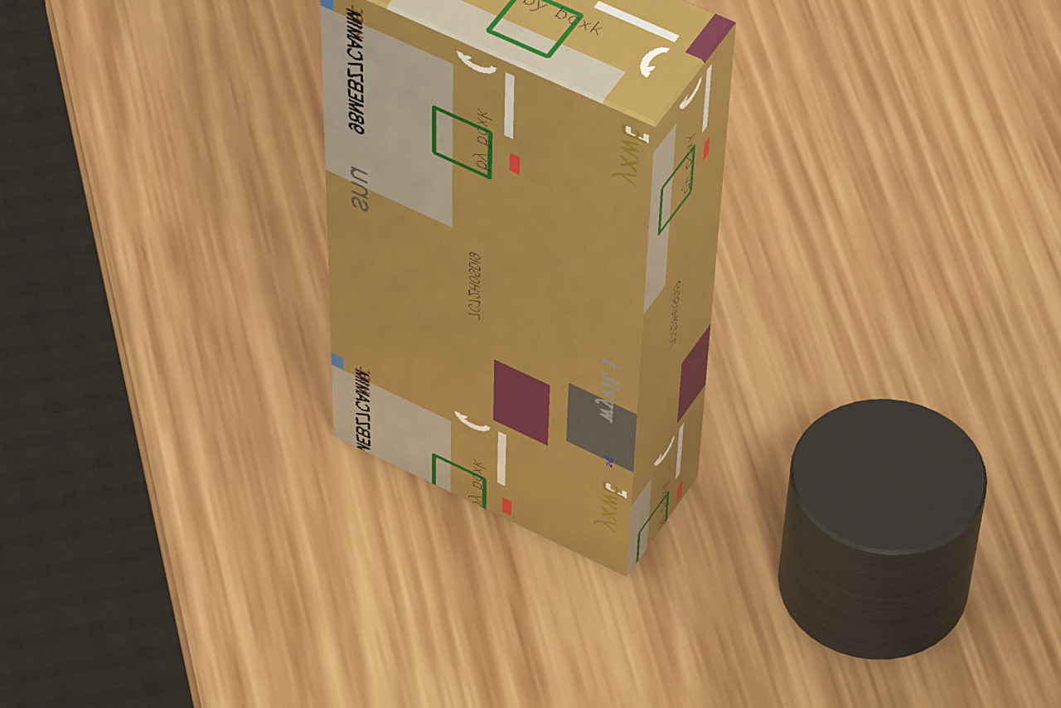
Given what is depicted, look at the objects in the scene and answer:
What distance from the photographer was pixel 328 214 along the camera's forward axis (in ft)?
3.133

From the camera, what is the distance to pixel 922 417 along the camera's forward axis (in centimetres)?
97.3

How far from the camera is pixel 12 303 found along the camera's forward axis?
2026mm

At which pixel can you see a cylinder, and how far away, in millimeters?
(881, 528), 951 millimeters

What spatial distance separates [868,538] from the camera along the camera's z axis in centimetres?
94.9

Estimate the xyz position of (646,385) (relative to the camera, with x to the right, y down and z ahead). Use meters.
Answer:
(0.027, 0.008, 0.942)

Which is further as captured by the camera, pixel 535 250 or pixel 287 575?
pixel 287 575

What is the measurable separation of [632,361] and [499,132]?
0.225 feet

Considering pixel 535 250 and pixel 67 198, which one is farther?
pixel 67 198

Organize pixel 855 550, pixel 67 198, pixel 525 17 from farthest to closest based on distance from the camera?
pixel 67 198
pixel 855 550
pixel 525 17

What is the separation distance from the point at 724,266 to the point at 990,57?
109 mm

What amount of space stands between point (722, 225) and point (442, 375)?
0.412 ft

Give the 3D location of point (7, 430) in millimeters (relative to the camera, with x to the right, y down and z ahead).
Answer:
(-258, 38, 1974)

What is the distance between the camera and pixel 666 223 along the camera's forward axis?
903mm

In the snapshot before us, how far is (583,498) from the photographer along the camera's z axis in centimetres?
98.1

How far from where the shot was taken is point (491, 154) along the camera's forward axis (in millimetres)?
905

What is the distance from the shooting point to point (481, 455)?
99.2 centimetres

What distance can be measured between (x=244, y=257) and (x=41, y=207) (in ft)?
3.358
